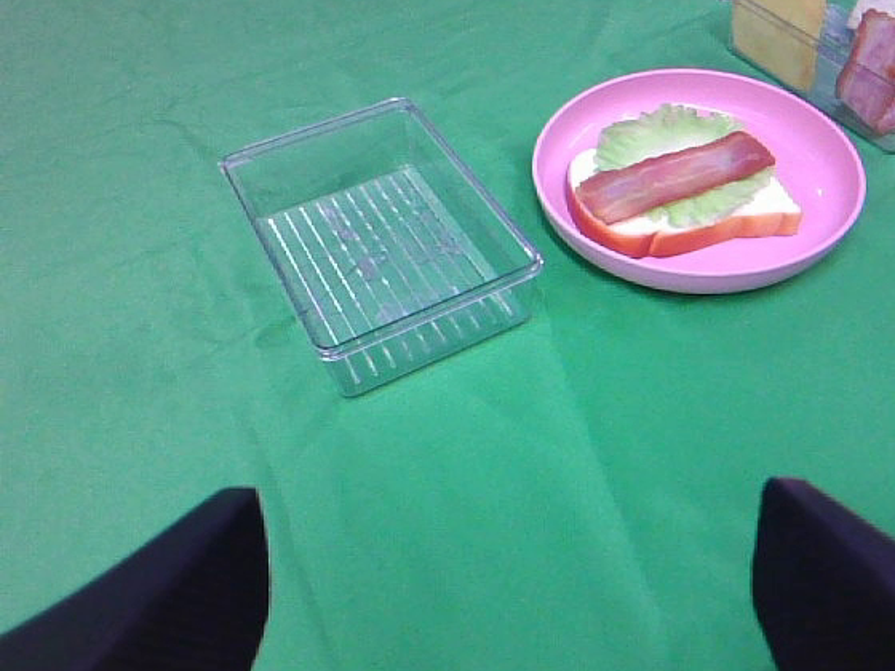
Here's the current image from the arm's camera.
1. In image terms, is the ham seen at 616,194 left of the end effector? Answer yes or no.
no
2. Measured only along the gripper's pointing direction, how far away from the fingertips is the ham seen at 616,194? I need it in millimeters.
393mm
